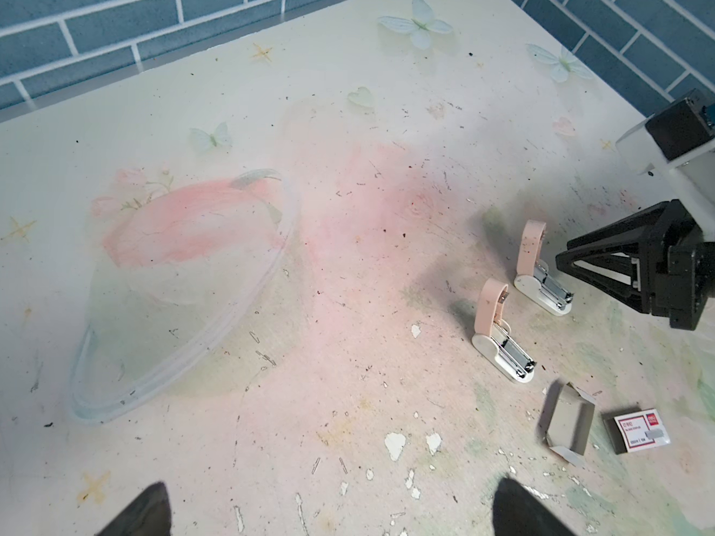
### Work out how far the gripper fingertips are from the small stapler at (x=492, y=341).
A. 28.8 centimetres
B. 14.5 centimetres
A. 28.8 centimetres

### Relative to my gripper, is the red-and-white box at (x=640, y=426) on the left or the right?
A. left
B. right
B. right

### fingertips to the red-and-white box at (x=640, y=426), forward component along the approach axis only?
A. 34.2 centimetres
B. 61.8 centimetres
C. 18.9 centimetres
C. 18.9 centimetres

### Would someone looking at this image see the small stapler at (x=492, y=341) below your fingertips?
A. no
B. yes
A. no

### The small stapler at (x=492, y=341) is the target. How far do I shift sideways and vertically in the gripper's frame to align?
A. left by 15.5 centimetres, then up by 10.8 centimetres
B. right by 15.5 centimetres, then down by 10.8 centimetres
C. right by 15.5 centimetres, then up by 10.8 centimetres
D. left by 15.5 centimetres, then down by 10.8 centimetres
B. right by 15.5 centimetres, then down by 10.8 centimetres

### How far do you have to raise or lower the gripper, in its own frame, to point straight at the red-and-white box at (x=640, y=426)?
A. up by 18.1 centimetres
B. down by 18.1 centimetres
B. down by 18.1 centimetres

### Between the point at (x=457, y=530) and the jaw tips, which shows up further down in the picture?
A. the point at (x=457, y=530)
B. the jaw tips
A. the point at (x=457, y=530)

